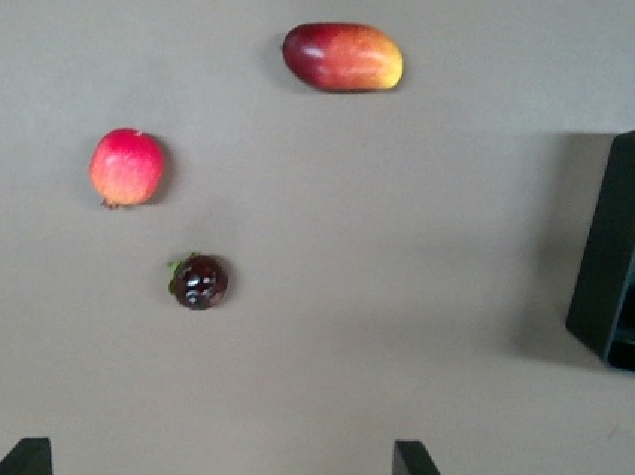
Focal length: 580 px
1. To find the oblong red-and-yellow mango-like fruit seen at x=334, y=55 in the image after spotting the small dark fruit seen at x=198, y=276, should I look left or right?
Right.
2. If the small dark fruit seen at x=198, y=276 should be pushed toward the oblong red-and-yellow mango-like fruit seen at x=334, y=55, do the fingers go on its left or right side in the camera image?
Left.
